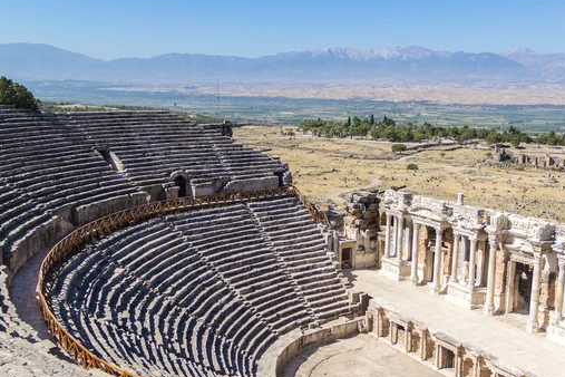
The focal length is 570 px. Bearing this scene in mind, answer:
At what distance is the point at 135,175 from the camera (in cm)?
3365

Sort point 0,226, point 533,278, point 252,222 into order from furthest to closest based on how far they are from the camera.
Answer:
point 252,222 → point 533,278 → point 0,226

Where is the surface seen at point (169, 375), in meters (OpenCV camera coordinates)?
(-3.49, 5.78, 17.82)

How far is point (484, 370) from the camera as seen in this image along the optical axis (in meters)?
25.0

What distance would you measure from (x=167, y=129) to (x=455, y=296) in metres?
21.4

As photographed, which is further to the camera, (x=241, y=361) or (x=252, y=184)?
(x=252, y=184)

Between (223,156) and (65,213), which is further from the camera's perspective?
(223,156)

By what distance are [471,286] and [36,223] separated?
22.2m

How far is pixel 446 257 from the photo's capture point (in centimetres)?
3346

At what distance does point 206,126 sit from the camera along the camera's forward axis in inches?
1626

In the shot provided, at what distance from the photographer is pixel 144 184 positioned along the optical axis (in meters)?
33.4

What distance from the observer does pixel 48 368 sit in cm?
1351

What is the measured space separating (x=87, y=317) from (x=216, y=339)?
6772mm

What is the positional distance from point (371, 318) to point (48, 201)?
17.4m

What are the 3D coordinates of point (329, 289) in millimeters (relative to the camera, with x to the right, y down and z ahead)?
(2607, 5617, 31967)

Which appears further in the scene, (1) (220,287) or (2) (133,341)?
(1) (220,287)

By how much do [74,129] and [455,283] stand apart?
24.2 metres

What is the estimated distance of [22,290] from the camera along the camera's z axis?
2069 cm

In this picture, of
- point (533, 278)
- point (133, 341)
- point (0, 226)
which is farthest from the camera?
point (533, 278)

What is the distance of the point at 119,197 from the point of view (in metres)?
31.1

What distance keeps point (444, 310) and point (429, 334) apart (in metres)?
3.48

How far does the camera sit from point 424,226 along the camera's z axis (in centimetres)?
3439

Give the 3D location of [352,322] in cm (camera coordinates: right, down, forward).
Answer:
(371, 709, 3034)
